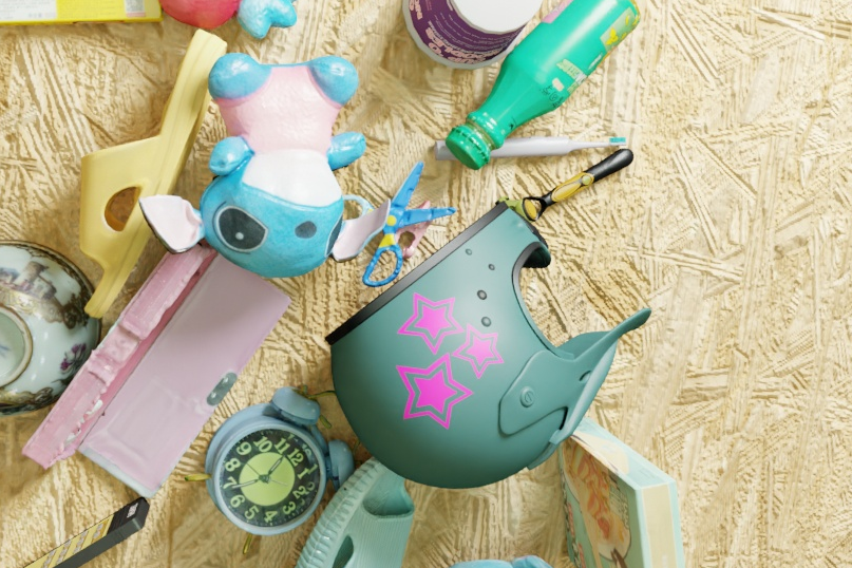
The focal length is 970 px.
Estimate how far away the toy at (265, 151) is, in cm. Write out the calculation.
Edge pixels: (140, 201), (389, 201)
Physical size across the line of sight: about 20.9 cm
Size in pixels = 389 - 140 = 249 px
Distance from the camera = focal length * physical size / size in pixels = 970 * 20.9 / 249 = 81.4 cm
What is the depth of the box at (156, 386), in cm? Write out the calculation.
Edge pixels: (206, 247), (44, 468)
Physical size across the line of sight: about 24.1 cm
Size in pixels = sqrt((206 - 44)^2 + (468 - 247)^2) = 274 px
Distance from the camera = focal length * physical size / size in pixels = 970 * 24.1 / 274 = 85.3 cm
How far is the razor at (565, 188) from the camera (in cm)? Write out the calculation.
Edge pixels: (509, 208), (633, 153)
Physical size across the line of sight: about 13.0 cm
Size in pixels = sqrt((633 - 509)^2 + (208 - 153)^2) = 136 px
Distance from the camera = focal length * physical size / size in pixels = 970 * 13.0 / 136 = 92.7 cm
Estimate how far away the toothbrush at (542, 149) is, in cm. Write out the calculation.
Edge pixels: (433, 151), (627, 143)
Physical size across the line of sight: about 18.4 cm
Size in pixels = sqrt((627 - 433)^2 + (151 - 143)^2) = 194 px
Distance from the camera = focal length * physical size / size in pixels = 970 * 18.4 / 194 = 92.0 cm
